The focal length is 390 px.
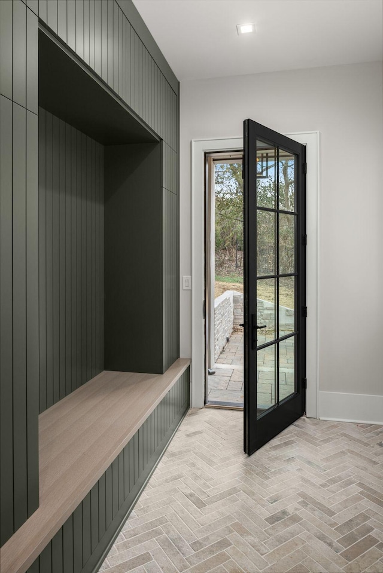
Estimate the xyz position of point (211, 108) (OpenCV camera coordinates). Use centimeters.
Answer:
(17, -150, 328)

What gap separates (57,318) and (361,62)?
2960 mm

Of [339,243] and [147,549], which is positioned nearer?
[147,549]

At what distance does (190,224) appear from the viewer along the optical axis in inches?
131

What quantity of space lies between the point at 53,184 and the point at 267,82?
6.56 ft

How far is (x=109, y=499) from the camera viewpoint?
1.79 metres

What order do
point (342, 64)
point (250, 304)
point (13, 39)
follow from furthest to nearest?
point (342, 64)
point (250, 304)
point (13, 39)

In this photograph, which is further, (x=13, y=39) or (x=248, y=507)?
(x=248, y=507)

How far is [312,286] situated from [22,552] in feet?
8.69

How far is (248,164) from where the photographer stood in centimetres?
256

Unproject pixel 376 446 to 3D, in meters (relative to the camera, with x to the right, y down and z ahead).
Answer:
(1.29, 1.11, 2.70)

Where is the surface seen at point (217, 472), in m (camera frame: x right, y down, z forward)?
(0.16, 1.14, 2.38)

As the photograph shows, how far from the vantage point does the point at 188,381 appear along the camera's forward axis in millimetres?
3379

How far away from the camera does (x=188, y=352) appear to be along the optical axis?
133 inches

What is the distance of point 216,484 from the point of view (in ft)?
7.43

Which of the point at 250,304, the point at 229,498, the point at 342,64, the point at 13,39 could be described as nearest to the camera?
the point at 13,39

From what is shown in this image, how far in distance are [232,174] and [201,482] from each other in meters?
4.53

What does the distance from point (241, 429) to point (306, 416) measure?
2.01ft

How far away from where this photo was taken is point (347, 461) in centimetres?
250

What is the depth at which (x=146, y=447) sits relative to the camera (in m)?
2.29

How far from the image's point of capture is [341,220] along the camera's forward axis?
312cm

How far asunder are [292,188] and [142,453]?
7.15 ft

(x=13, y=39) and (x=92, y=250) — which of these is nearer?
(x=13, y=39)
